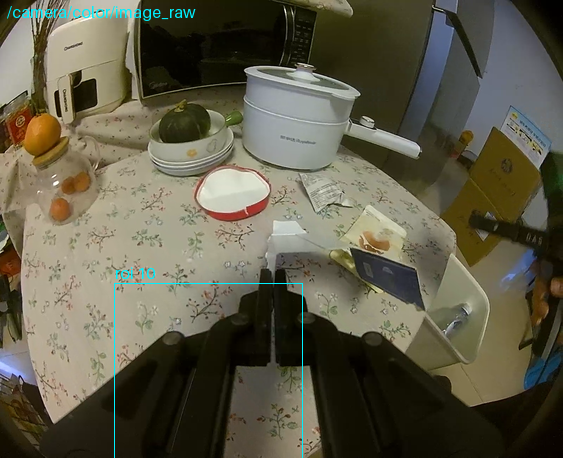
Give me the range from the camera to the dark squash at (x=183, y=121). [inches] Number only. 12.1
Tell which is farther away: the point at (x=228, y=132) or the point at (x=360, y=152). point at (x=360, y=152)
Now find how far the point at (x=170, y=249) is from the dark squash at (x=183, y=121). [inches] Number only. 8.2
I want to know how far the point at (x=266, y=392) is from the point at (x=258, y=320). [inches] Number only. 5.8
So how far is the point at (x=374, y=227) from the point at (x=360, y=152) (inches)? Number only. 16.5
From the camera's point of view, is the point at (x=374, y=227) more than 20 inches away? Nope.
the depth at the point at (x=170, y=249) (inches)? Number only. 10.1
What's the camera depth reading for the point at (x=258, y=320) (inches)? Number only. 3.3
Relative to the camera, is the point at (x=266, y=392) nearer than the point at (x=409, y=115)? Yep.
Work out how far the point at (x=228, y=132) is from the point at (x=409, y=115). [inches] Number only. 18.8
